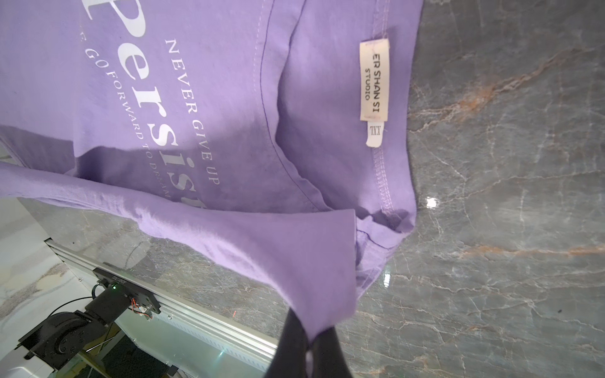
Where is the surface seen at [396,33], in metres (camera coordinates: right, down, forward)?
(0.046, -0.072, 0.109)

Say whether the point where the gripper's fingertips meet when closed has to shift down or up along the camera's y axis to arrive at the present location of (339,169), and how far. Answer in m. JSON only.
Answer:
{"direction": "up", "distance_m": 0.060}

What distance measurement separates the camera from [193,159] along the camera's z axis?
0.20 metres

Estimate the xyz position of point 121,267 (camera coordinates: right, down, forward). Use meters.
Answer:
(-0.395, 0.166, 0.452)

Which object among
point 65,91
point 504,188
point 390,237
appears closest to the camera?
point 504,188

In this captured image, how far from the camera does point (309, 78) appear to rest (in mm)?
133

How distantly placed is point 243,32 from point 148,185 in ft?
0.68

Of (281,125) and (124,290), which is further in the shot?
(124,290)

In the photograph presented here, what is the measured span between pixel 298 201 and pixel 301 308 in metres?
0.11

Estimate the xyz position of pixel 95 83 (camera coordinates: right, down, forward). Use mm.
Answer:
(-198, -87, 199)

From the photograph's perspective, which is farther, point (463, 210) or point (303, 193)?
point (303, 193)

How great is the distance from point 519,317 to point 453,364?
97 millimetres

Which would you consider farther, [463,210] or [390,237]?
[390,237]

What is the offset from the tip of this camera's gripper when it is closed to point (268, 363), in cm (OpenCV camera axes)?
(-7.2, 26.1, 30.1)

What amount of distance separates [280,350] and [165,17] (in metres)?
0.20

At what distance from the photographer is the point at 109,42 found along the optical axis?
17.3cm

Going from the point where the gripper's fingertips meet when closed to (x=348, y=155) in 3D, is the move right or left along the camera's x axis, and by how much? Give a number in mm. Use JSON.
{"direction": "right", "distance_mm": 29}

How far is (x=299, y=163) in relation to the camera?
16.5cm

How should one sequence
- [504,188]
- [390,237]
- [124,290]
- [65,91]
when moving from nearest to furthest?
1. [504,188]
2. [390,237]
3. [65,91]
4. [124,290]

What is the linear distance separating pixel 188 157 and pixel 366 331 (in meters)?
0.26

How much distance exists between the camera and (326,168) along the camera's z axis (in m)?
0.16

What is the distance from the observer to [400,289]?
7.68 inches

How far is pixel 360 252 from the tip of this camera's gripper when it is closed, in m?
0.10

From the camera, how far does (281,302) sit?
0.922 feet

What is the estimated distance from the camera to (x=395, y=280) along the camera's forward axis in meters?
0.19

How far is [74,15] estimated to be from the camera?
17.3 cm

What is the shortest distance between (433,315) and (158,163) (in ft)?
1.01
